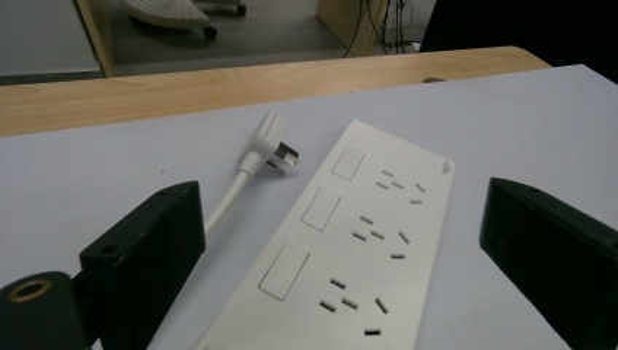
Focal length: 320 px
### Say the depth of the plug seen at (x=273, y=143). In metres, please. Digits only.
0.210

### By what amount is the spot at (x=82, y=24) deeper than the spot at (x=448, y=226), in metres? Digits only.
0.870

### I need the actual distance from the spot at (x=553, y=164) to the spot at (x=82, y=24), not the on-screen one. In metres, please. Digits only.
1.396

### How far do you reckon the spot at (x=456, y=72) is from the plug seen at (x=273, y=143), in metres? Digits only.
0.332

### I want to know how far the spot at (x=146, y=96) is from the camera. In metres, please. Digits only.
0.301

### Tell me how far into the scene the spot at (x=37, y=188) sits, measured from the camera. In metres, please. Digits only.
0.196

### Depth estimate for the spot at (x=553, y=164), please. In metres, please. Digits only.
0.291

### Taking 0.4m as the threshold, is the spot at (x=239, y=120) beyond it from the camera? Write 1 for yes and 0 for no.
0

